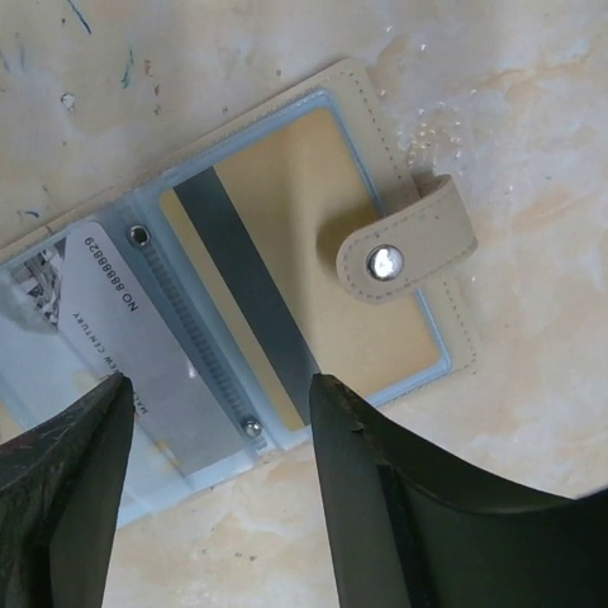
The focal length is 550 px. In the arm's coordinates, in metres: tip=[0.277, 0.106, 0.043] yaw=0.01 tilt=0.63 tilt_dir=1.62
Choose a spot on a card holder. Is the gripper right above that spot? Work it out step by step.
Card holder: at (199, 285)
Where the gripper would land: (226, 357)
Gap right in the image ≈ -0.008 m
Gap up in the image ≈ 0.022 m
Image right, in the arm's axes = (cos(yaw), sin(yaw)) = (cos(0.01), sin(0.01)) = (1.000, 0.010)
Image up, in the arm's axes = (-sin(yaw), cos(yaw)) = (-0.010, 1.000)
Move = gap right × image right + gap up × image up = -0.008 × (1.000, 0.010) + 0.022 × (-0.010, 1.000) = (-0.008, 0.022) m
Target = tip + move = (0.277, 0.106) + (-0.008, 0.022) = (0.269, 0.128) m
Length of the move = √((-0.008)² + 0.022²) = 0.023 m
Lined up (within 0.02 m)? 0.023 ≥ 0.02, so no
